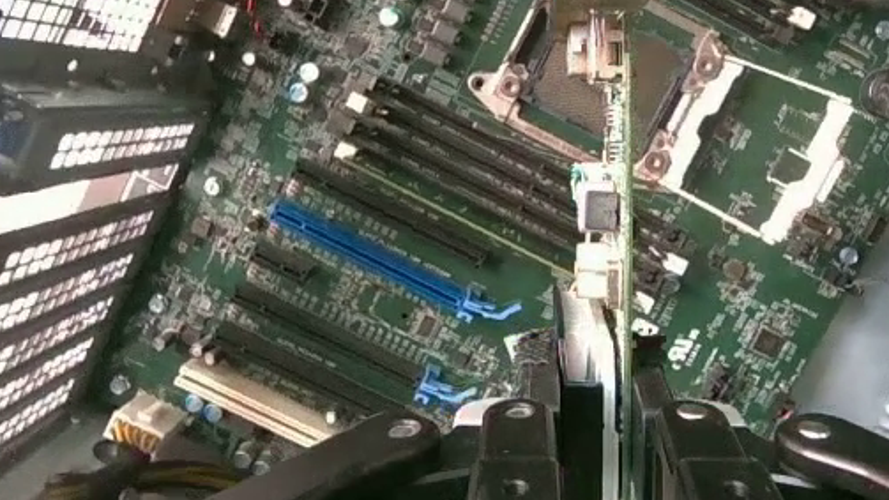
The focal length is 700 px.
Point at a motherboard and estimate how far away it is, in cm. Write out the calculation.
Pixel: (366, 255)
Edges: (213, 43), (822, 335)
Span in pixels = √((822 - 213)² + (335 - 43)²) = 675 px
Real span ≈ 29.6 cm
Depth = focal length × real span / span in pixels = 700 × 29.6 / 675 = 30.7 cm
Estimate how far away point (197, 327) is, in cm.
30.7
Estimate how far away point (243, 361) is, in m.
0.31
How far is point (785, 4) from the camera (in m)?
0.30
